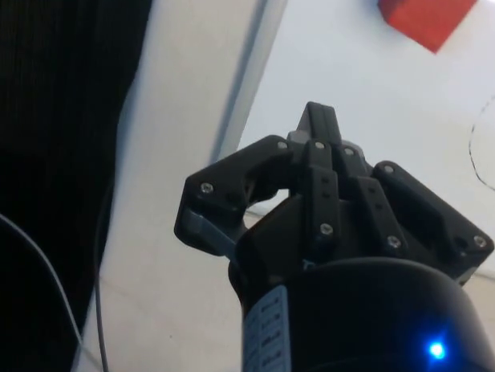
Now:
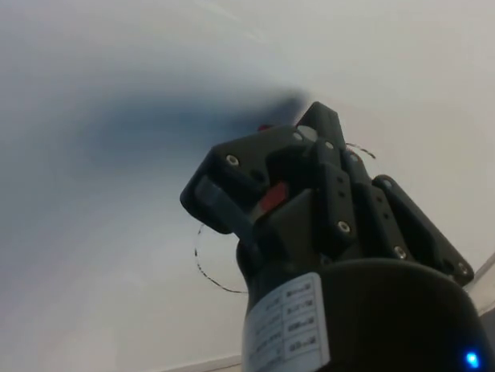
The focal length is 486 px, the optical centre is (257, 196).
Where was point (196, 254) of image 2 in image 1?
[472, 133]
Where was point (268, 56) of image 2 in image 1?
out of view
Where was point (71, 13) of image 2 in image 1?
out of view
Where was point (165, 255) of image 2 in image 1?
[454, 124]
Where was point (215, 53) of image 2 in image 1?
out of view
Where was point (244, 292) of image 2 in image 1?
[489, 188]
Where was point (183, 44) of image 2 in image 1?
out of view
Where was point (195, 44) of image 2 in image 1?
out of view
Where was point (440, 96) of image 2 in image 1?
out of view
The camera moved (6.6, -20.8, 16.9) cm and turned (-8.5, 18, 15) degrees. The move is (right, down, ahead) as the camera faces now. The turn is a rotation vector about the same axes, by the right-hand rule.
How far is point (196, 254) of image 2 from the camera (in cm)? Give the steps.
Match in image 1: (472, 133)
Lens distortion: small
Without the rotation = (472, 133) rotated by (8.5, -18, -15) degrees = (282, 33)
Shift in y = 33 − 254 = -221 px
Pixels from centre = 33 − 196 = -163 px
Depth = (focal length × move down − pixels from centre × move ahead) / shift = (486 × (-20.8) − (-163) × 16.9) / (-221) = (-10108.8 − (-2754.7)) / (-221) = -7354.1 / (-221) = 33.3 cm
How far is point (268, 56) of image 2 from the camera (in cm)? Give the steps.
Match in image 1: out of view, so can't triangulate
Estimated depth ≈ 24.1 cm
